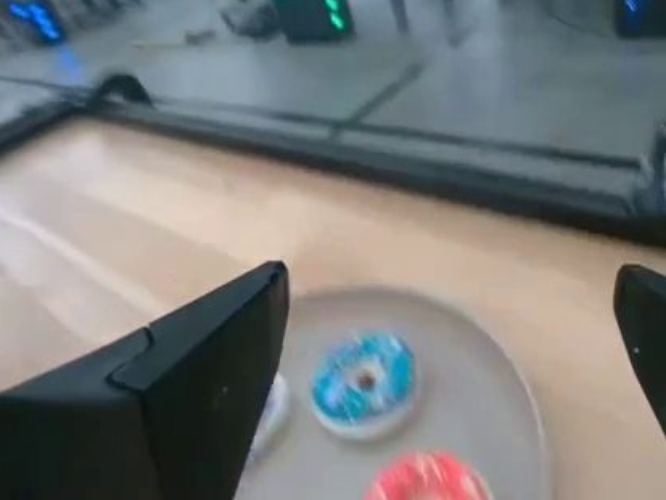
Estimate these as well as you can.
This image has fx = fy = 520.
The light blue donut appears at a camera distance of 23.6 cm.
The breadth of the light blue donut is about 4.7 cm.
